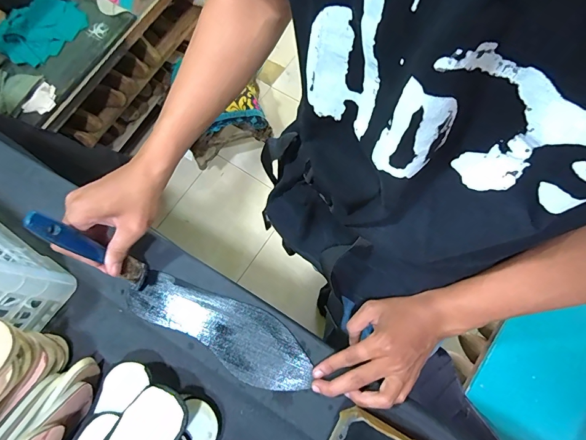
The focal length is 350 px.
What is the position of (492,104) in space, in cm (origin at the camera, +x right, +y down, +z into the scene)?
(12.1, -7.0, 21.4)

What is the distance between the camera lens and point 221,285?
45.3cm

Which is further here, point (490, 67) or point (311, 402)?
point (311, 402)

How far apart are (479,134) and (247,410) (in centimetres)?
37.0

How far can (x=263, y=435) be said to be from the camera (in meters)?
0.398

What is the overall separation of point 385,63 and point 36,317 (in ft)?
1.604

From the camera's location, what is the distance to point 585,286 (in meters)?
0.320

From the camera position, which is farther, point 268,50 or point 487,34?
point 268,50

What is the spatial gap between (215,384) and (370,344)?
7.35 inches

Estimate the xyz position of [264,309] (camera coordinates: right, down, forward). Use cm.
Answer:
(-3.5, 11.1, 44.3)

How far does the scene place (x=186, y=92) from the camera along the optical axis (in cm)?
39.1

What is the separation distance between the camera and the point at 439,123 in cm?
22.2

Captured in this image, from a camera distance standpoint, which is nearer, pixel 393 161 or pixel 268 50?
pixel 393 161

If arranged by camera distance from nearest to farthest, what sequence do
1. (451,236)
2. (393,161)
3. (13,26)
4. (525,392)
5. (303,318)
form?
(393,161) → (451,236) → (525,392) → (13,26) → (303,318)

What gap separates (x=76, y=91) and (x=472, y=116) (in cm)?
96.6

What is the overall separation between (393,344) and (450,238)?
14.6 centimetres

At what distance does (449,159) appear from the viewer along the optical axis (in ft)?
0.870

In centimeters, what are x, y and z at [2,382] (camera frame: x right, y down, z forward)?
(-28.2, 15.8, 34.3)

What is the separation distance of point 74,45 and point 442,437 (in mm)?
1125

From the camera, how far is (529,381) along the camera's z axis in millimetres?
629

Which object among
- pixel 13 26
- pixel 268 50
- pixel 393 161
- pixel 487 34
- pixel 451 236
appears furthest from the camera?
pixel 13 26

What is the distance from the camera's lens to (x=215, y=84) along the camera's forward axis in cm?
39.4

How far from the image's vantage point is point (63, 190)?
21.17 inches
